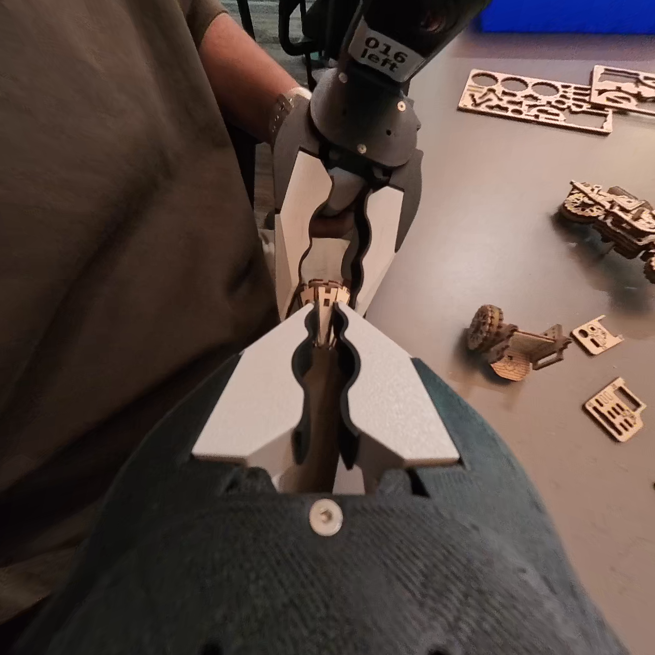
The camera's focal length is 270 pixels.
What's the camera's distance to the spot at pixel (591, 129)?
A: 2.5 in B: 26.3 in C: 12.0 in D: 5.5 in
C: 12.0 in
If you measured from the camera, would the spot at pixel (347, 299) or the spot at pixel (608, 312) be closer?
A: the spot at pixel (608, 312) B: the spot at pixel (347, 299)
B: the spot at pixel (347, 299)
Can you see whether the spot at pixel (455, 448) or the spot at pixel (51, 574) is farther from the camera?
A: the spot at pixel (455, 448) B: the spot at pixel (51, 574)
B: the spot at pixel (51, 574)
